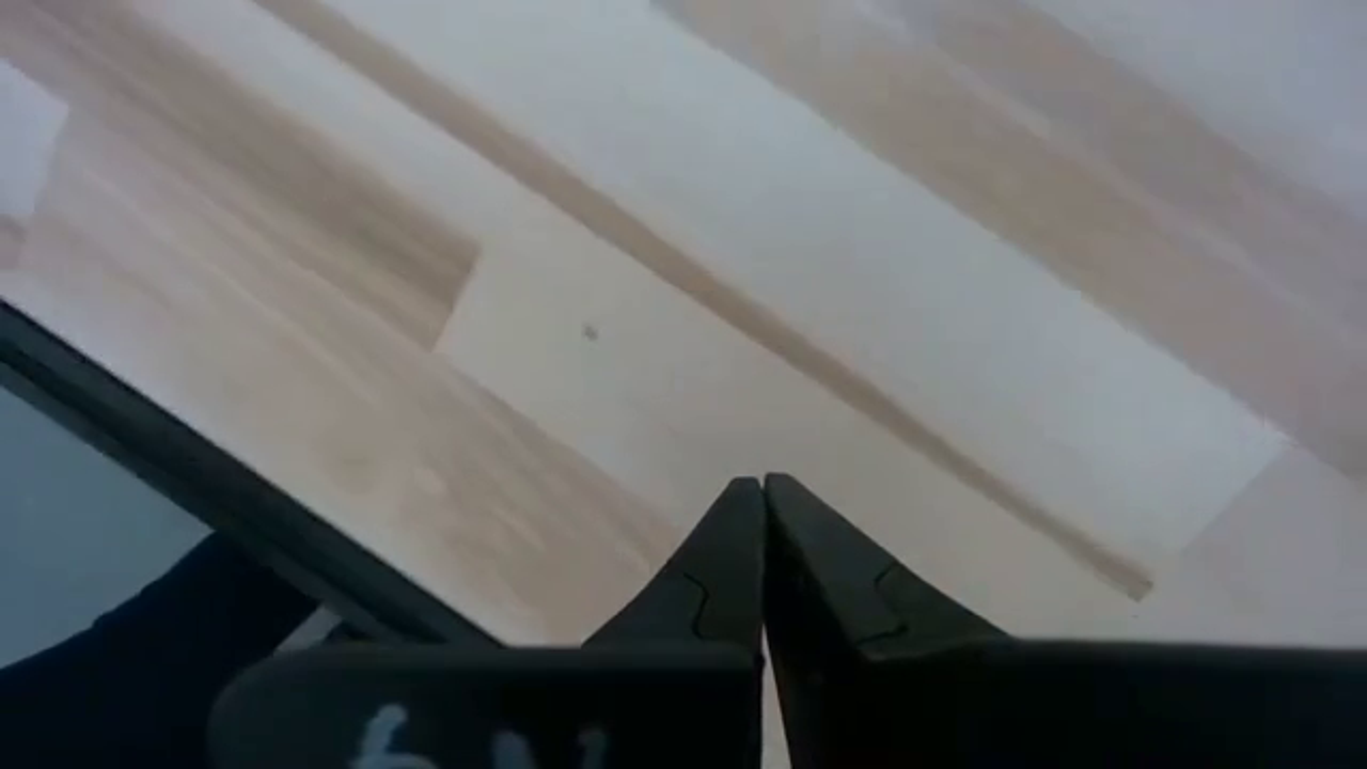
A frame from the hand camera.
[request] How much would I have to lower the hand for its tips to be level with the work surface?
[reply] 4.1 centimetres
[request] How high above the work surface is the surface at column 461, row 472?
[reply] 0.0 centimetres
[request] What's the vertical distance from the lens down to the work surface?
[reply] 14.4 centimetres
